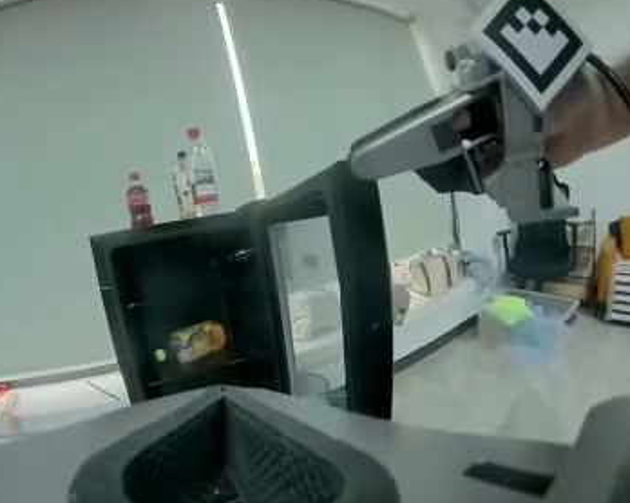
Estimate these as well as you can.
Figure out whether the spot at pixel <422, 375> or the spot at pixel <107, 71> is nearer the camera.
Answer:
spot at pixel <107, 71>
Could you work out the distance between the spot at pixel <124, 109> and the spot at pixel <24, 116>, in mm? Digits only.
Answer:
511
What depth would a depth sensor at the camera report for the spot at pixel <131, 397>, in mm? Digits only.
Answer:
450
